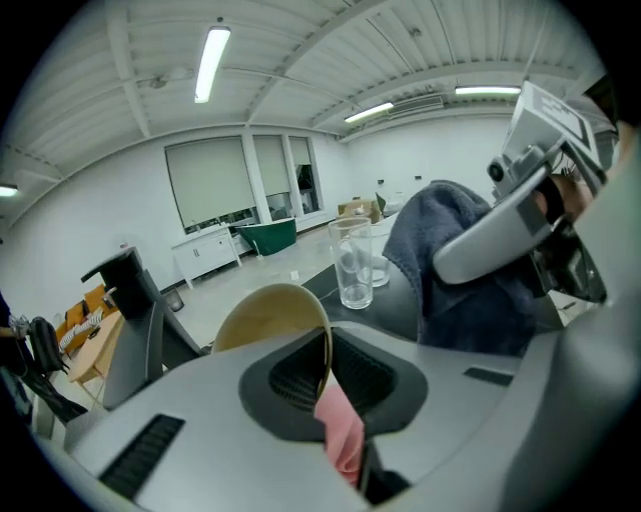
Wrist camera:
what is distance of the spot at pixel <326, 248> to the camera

271 cm

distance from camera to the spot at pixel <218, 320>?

132 cm

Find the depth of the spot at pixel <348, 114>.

282 cm

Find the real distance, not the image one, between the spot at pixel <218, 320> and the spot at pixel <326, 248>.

196 cm

